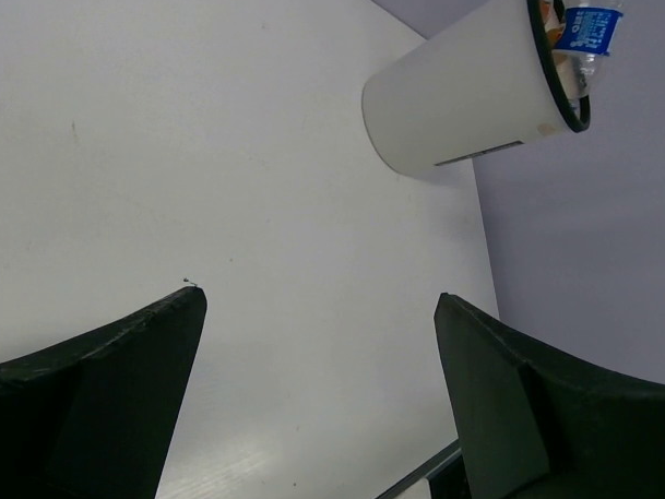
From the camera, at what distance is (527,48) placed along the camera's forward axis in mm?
437

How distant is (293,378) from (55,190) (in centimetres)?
26.3

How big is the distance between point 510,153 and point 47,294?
819 mm

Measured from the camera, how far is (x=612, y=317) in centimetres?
74.5

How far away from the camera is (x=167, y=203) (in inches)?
14.25

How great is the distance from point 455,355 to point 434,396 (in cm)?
52.7

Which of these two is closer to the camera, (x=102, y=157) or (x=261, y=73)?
(x=102, y=157)

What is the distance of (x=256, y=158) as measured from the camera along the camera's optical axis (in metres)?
0.44

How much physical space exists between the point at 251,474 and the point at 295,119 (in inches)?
14.62

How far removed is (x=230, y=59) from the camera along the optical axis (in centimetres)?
44.2

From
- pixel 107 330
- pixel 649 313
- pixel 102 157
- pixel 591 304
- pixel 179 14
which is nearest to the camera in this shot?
pixel 107 330

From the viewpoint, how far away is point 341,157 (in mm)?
549

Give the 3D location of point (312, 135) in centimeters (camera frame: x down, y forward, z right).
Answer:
(-13.6, 51.6, -2.4)

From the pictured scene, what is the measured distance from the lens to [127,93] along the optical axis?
1.157 ft

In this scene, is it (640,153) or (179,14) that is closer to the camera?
(179,14)

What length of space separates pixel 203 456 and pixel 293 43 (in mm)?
458

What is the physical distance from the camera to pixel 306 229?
1.573ft

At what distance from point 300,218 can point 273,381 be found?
174 millimetres

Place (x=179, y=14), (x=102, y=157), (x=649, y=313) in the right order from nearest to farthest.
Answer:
(x=102, y=157) < (x=179, y=14) < (x=649, y=313)

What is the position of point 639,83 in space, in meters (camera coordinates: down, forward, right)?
(-0.280, 0.714, 0.518)

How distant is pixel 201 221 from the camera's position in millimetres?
383

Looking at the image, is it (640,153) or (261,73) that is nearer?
(261,73)

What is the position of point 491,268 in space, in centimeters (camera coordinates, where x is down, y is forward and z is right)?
(3.8, 88.0, 32.9)
